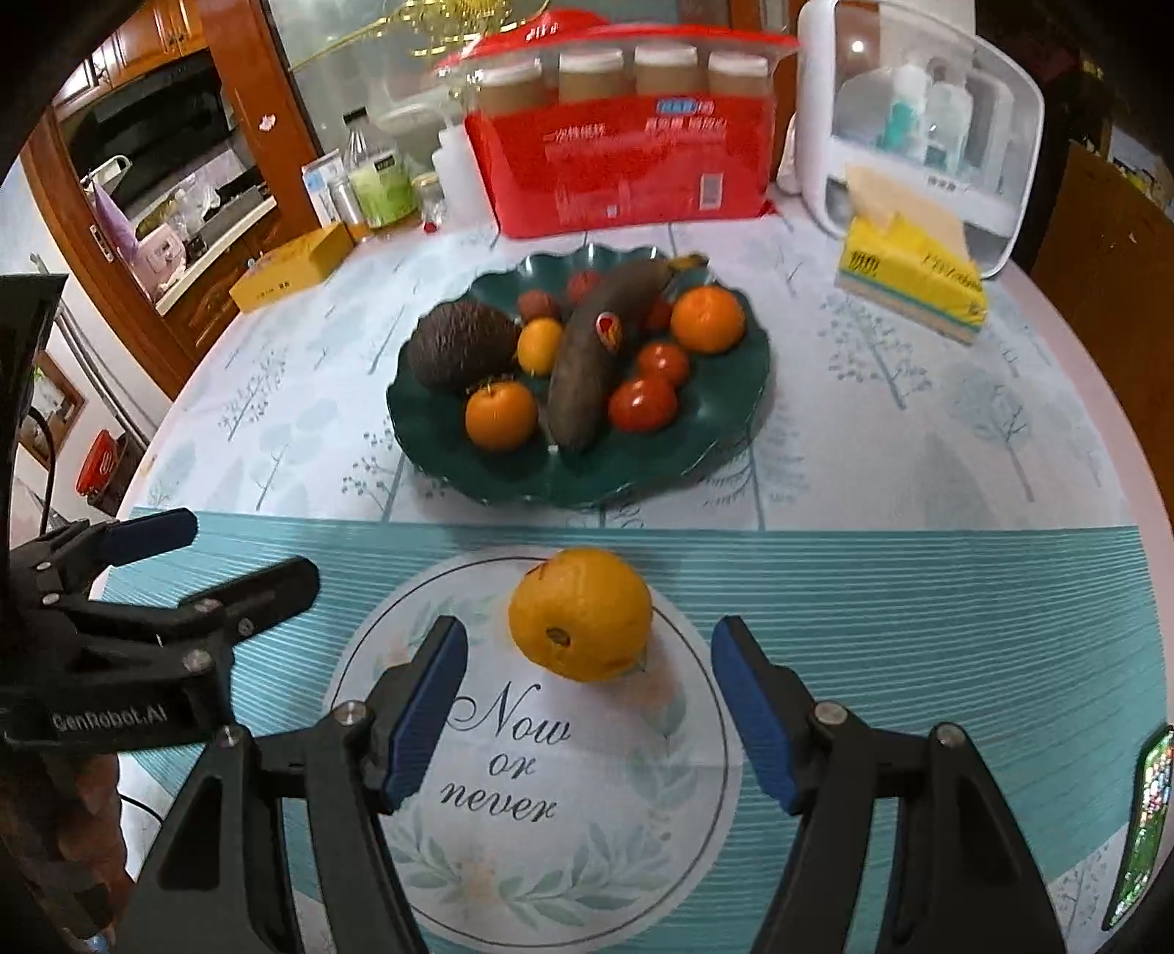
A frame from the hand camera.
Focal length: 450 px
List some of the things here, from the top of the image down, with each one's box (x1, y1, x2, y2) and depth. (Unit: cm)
green label bottle: [344, 109, 417, 229]; 40.1 cm
yellow tissue pack: [836, 212, 988, 343]; 25.3 cm
yellow box: [230, 223, 354, 312]; 42.2 cm
dark green plate: [387, 244, 770, 509]; 23.6 cm
dark avocado: [547, 255, 707, 452]; 23.1 cm
orange fruit: [670, 285, 745, 354]; 24.2 cm
red tomato: [642, 296, 673, 337]; 26.6 cm
dark avocado: [406, 299, 520, 393]; 23.9 cm
orange fruit: [516, 317, 563, 377]; 25.4 cm
red tomato: [637, 342, 690, 388]; 24.1 cm
red tomato: [608, 376, 678, 432]; 22.5 cm
orange fruit: [464, 381, 538, 453]; 22.8 cm
orange fruit: [508, 547, 653, 682]; 15.5 cm

